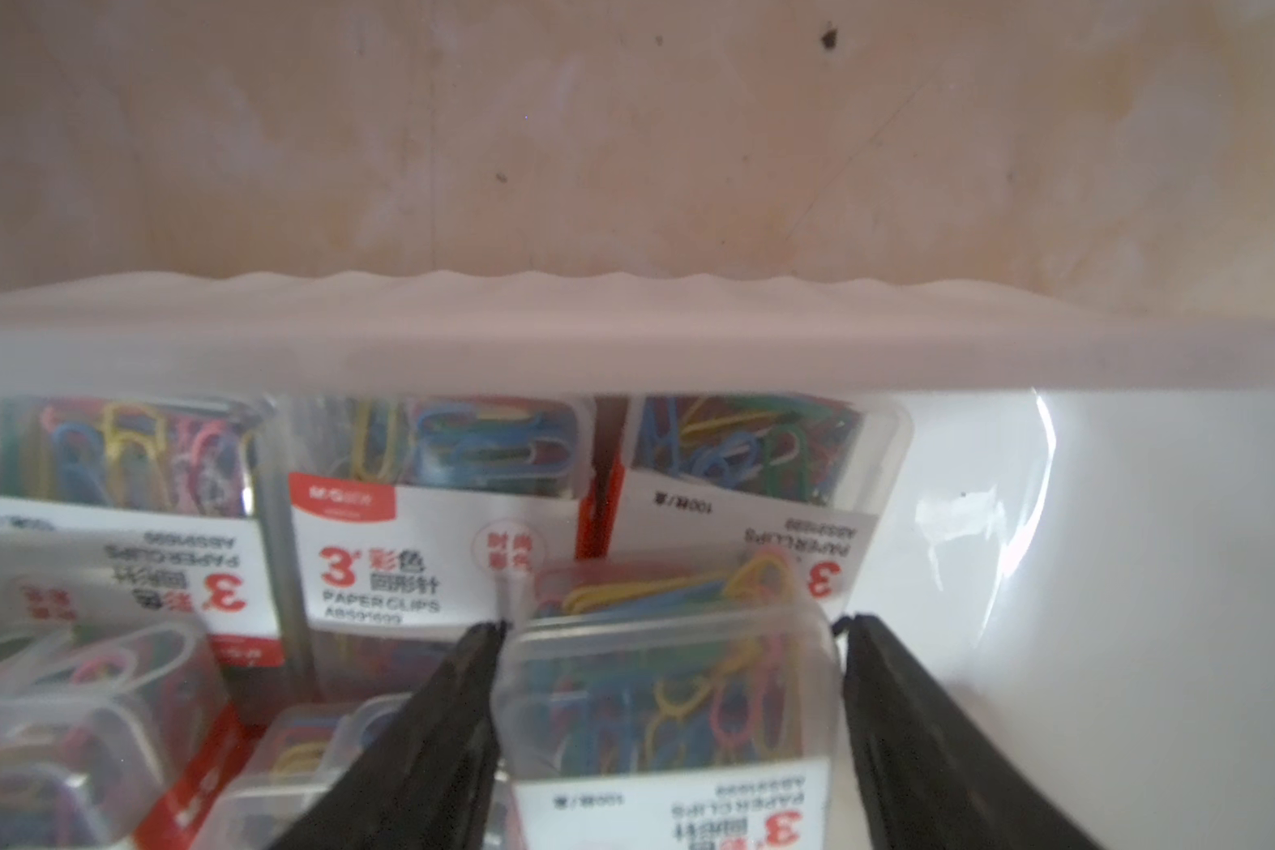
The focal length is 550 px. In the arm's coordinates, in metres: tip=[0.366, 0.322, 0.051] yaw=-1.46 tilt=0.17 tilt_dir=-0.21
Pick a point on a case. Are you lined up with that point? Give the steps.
Case: pixel (56, 733)
Where the gripper would land: (673, 666)
Gap right in the image: about -0.091 m
Gap up in the image: about 0.003 m
Image right, in the arm's axes = (cos(yaw), sin(yaw)) = (cos(-1.46), sin(-1.46)) = (0.111, -0.994)
Image up, in the arm's axes = (-sin(yaw), cos(yaw)) = (0.994, 0.111)
Move = gap right * image right + gap up * image up = -0.091 * (0.111, -0.994) + 0.003 * (0.994, 0.111) = (-0.007, 0.091) m
Target = tip + move = (0.366, 0.322) + (-0.007, 0.091) = (0.359, 0.413) m
Distance to move = sqrt((-0.007)^2 + 0.091^2) = 0.091 m
Lined up (within 0.02 m)? 0.091 >= 0.02, so no
